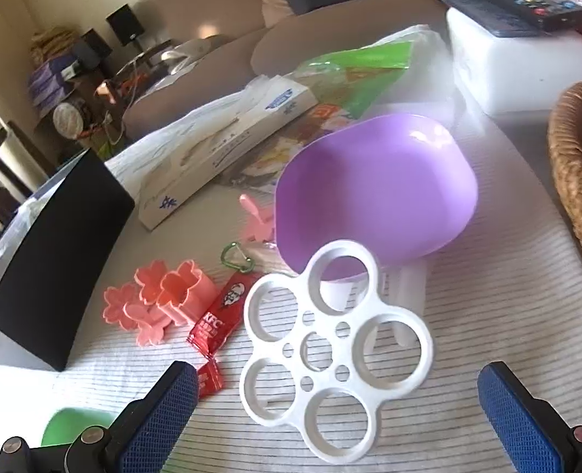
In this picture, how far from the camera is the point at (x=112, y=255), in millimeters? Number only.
409
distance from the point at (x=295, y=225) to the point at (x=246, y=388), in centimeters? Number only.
11.3
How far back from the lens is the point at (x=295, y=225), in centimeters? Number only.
23.3
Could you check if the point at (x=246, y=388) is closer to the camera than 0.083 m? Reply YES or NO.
NO
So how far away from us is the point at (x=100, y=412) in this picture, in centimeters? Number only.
23.9
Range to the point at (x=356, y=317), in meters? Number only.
0.160
